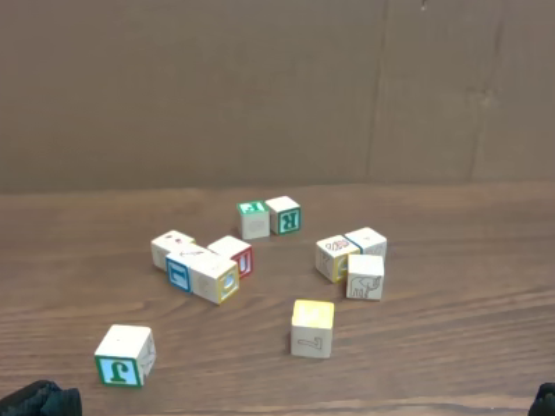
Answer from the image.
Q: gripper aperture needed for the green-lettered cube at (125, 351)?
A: 4.1 cm.
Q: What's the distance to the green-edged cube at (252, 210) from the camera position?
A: 48.2 cm.
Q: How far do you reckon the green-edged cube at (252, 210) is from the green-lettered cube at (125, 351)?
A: 22.3 cm.
